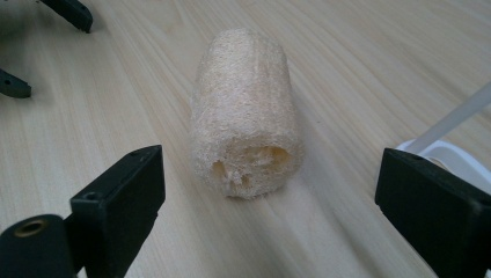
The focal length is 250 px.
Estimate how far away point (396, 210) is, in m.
0.082
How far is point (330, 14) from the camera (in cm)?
25.4
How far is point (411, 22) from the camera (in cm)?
24.9
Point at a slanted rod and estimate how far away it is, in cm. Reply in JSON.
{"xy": [455, 118], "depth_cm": 12.4}
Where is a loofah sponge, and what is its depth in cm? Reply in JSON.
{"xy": [247, 110], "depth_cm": 12.2}
